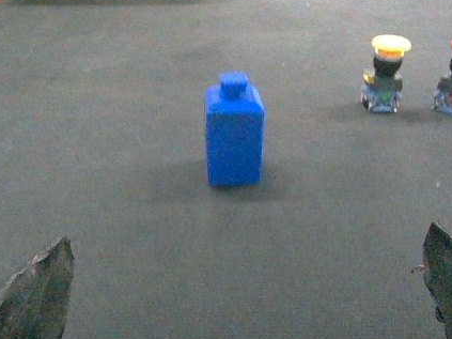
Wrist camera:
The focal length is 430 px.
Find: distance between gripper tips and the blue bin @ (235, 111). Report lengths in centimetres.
24.9 cm
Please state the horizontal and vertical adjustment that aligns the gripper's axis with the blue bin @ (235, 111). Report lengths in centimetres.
right by 1.5 cm, then down by 7.3 cm
